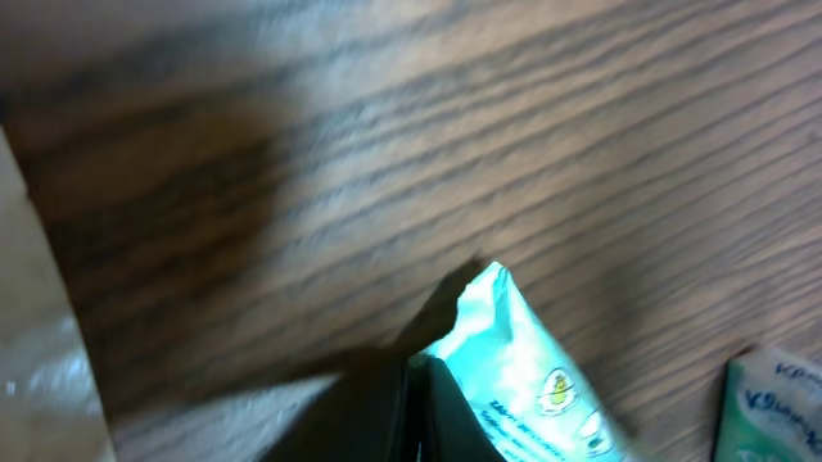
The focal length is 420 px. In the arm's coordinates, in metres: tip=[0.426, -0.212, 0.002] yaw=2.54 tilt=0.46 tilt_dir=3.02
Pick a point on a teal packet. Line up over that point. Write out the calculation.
Teal packet: at (772, 406)
Going straight down, the gripper lands at: (394, 360)
Offset right in the image ≈ 0.150 m
Offset up in the image ≈ -0.047 m
Image right, in the arm's axes = (cos(yaw), sin(yaw)) = (cos(2.54), sin(2.54)) = (-0.824, 0.566)
Image up, in the arm's axes = (-sin(yaw), cos(yaw)) = (-0.566, -0.824)
Move = offset right × image right + offset up × image up = 0.150 × (-0.824, 0.566) + (-0.047) × (-0.566, -0.824) = (-0.097, 0.124) m
Goal = tip + move = (0.426, -0.212) + (-0.097, 0.124) = (0.329, -0.088) m
Length of the move = √((-0.097)² + 0.124²) = 0.157 m
Lined up to begin with (within 0.02 m)? 0.157 ≥ 0.02, so no
